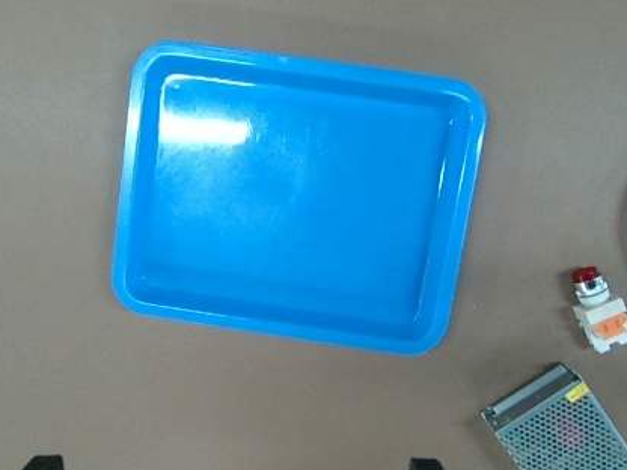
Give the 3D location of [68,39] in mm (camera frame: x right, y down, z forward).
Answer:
(-243, -193, 572)

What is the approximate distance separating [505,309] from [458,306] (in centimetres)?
4.8

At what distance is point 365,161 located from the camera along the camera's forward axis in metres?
0.589

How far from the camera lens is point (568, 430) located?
0.579 meters

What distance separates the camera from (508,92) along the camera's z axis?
0.587m

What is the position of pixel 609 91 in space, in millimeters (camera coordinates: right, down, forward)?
(284, -138, 589)

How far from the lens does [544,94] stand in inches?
23.15

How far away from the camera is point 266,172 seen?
0.588 m

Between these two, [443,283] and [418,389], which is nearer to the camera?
[443,283]

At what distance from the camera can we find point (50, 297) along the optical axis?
59.5 cm

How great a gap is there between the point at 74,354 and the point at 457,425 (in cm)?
41.4

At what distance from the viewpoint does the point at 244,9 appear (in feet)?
1.884

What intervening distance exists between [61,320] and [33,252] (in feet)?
0.251

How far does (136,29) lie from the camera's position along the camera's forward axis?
573 millimetres

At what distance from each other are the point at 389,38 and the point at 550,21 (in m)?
0.153

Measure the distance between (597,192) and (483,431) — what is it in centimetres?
27.0

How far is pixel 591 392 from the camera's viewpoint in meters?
0.617

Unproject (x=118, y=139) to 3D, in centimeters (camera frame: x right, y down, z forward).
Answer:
(-19.7, -9.6, 58.3)

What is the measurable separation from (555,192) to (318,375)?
11.85 inches

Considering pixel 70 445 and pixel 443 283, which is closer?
pixel 443 283
